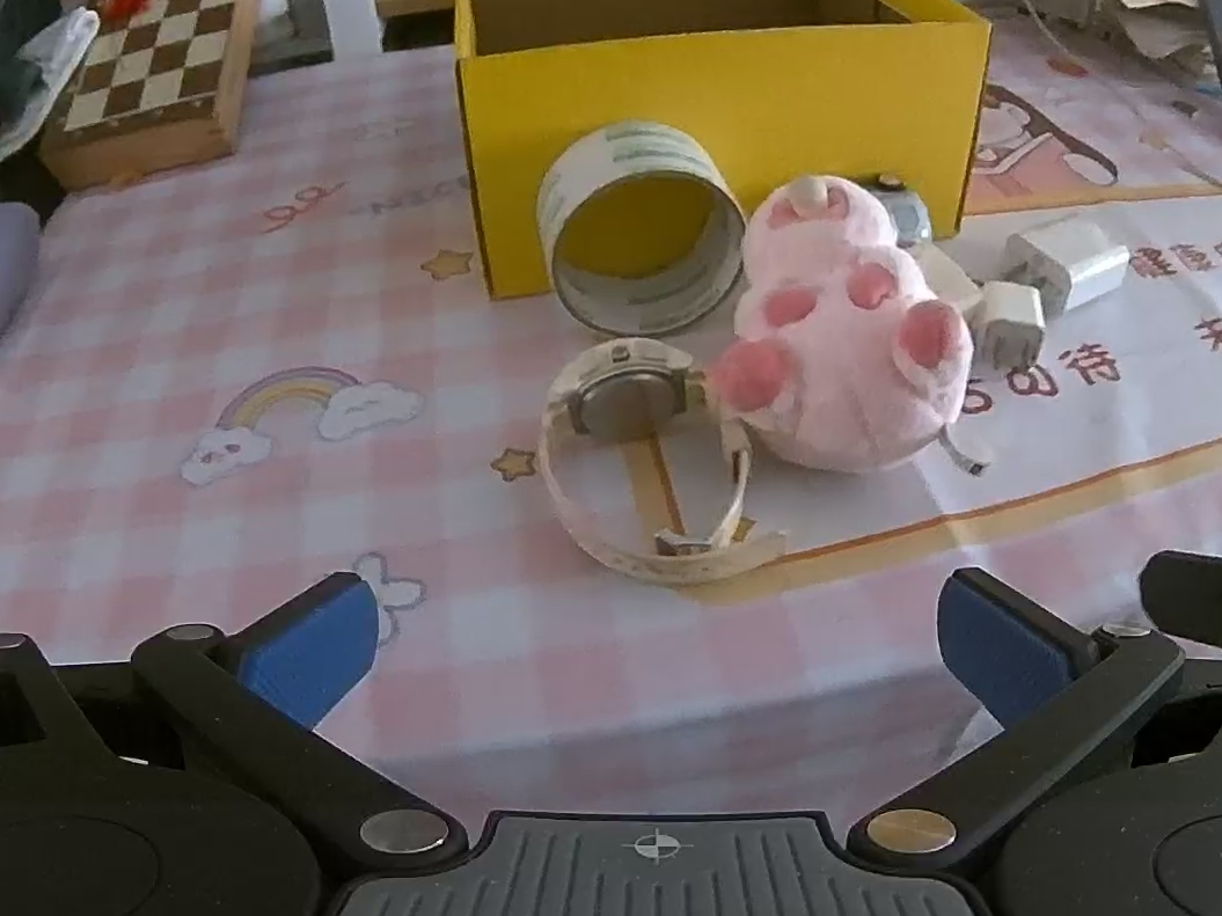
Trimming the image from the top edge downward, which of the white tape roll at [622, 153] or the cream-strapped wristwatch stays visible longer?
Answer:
the cream-strapped wristwatch
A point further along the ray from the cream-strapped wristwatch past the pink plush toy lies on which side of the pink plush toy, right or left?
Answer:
right
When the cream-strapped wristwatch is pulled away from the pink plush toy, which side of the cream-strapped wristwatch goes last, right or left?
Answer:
right
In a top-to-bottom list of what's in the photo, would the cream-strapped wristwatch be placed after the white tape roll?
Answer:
yes
